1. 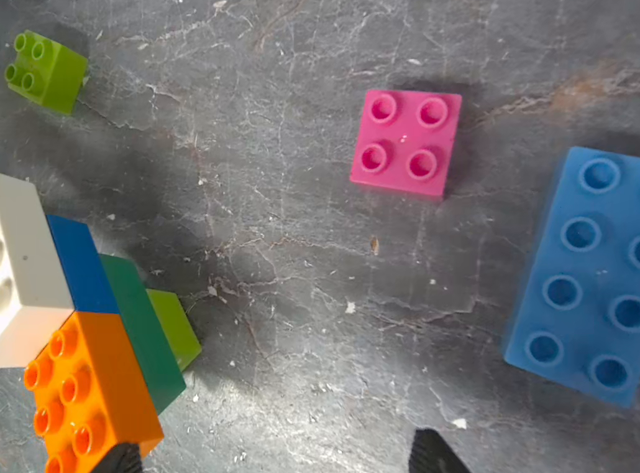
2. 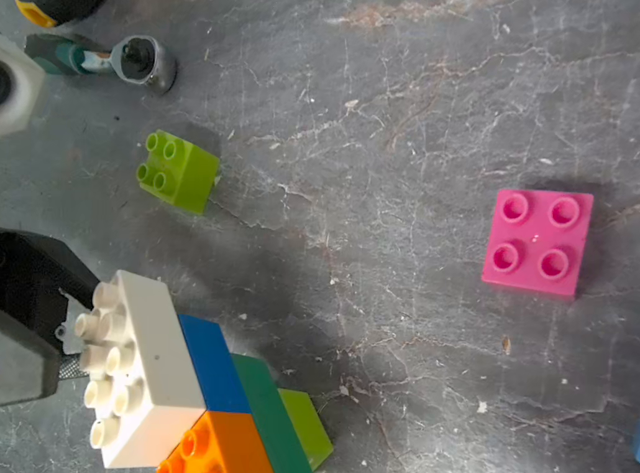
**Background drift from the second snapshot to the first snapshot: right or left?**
Left.

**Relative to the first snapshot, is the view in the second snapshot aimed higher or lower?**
Higher.

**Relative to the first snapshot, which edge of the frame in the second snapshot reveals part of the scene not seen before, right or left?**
Left.

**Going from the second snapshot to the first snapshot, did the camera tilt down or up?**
Down.

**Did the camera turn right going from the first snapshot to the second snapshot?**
No.

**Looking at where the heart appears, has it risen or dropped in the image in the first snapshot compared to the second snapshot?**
Risen.

